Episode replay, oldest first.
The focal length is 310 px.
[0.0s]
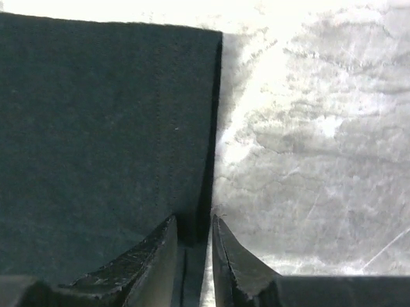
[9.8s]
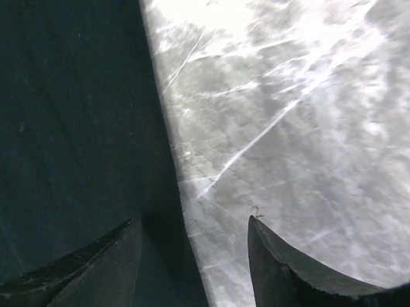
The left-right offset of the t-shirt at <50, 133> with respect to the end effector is 6.8 centimetres left.
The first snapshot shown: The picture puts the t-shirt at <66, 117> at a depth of 13.9 centimetres.
